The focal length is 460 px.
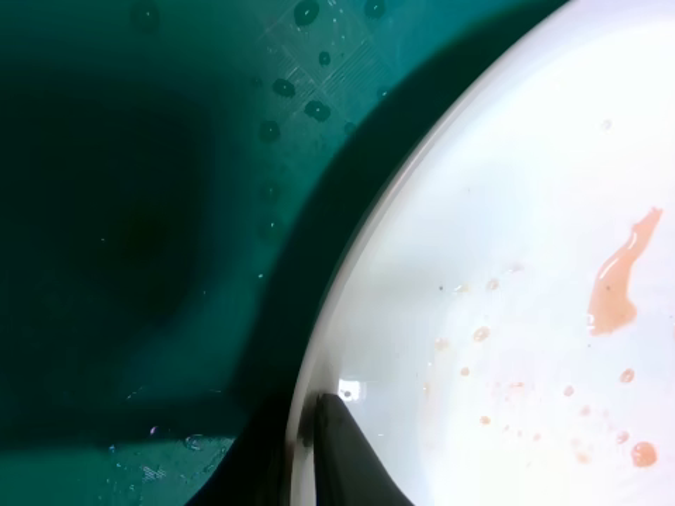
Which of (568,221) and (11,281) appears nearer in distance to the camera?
(11,281)

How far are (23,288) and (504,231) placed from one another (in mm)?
90

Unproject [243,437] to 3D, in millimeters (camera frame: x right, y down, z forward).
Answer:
(-15, 30, 72)

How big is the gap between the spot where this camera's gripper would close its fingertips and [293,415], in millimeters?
6

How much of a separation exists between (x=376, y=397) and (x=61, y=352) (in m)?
0.062

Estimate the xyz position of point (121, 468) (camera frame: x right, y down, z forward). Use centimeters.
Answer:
(-4.3, 4.3, 8.7)

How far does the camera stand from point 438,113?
86 mm

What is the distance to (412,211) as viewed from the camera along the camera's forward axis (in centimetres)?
8.8

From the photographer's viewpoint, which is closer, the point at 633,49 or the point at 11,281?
the point at 11,281

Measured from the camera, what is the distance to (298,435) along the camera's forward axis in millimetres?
89

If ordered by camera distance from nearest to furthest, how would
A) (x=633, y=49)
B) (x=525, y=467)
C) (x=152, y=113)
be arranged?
(x=152, y=113), (x=633, y=49), (x=525, y=467)

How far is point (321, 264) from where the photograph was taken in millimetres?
87

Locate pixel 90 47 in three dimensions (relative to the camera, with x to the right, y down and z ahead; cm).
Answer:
(-3.8, -3.1, 6.6)

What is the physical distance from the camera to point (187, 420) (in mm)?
88

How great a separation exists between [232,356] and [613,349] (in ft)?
0.302

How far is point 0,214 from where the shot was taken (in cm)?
6.8

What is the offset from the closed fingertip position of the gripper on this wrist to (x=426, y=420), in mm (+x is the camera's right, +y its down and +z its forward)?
(28, 4, 9)

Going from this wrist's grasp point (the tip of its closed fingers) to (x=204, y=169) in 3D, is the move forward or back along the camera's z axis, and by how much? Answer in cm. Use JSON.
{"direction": "back", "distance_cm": 1.8}

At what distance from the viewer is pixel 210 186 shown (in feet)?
0.254

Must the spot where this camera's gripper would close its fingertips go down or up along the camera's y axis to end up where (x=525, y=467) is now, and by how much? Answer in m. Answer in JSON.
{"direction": "down", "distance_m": 0.020}

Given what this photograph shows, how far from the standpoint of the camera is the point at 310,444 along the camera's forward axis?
90mm

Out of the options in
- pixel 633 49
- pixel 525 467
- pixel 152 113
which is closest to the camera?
pixel 152 113

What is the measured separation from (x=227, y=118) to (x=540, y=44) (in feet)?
0.195

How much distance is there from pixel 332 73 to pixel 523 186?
45 mm

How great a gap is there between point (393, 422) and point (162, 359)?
2.02 inches

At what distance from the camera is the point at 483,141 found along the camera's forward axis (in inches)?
3.50

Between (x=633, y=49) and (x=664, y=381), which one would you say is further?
(x=664, y=381)
